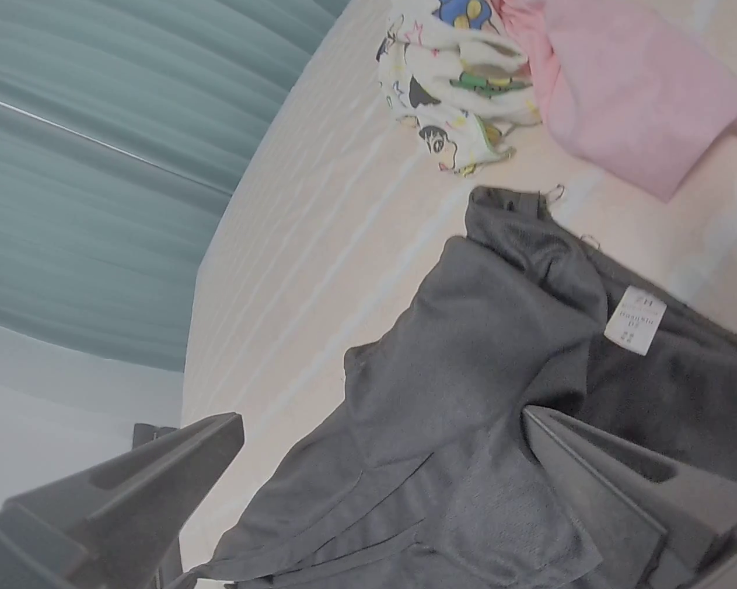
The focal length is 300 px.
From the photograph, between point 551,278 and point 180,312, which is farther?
point 180,312

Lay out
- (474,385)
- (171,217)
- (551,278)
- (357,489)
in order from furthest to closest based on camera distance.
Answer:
1. (171,217)
2. (357,489)
3. (474,385)
4. (551,278)

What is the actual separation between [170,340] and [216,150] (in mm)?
1496

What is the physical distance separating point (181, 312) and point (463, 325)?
84.89 inches

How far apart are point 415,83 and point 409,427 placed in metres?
0.258

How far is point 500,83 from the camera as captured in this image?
0.156 metres

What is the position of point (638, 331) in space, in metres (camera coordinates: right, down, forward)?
(0.112, 0.018, 0.100)

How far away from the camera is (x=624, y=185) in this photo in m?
0.123

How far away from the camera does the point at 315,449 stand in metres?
0.257

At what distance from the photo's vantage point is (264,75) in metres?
1.087

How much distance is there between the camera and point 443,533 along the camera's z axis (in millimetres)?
139

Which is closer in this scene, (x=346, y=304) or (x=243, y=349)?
(x=346, y=304)

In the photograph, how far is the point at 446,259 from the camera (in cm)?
18.4

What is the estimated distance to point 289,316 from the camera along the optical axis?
0.386 metres

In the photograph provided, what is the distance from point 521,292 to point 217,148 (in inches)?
59.41

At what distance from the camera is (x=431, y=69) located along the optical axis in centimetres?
16.8

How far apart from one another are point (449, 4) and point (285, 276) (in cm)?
37.1

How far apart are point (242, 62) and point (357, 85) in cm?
102.1

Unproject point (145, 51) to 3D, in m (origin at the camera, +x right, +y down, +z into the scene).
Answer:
(-0.935, -0.977, 0.828)

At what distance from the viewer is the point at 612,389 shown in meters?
0.101

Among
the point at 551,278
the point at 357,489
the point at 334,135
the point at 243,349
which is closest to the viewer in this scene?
the point at 551,278

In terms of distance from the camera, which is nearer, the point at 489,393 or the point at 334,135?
the point at 489,393

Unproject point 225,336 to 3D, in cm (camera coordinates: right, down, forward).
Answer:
(-30.2, 9.3, 60.6)
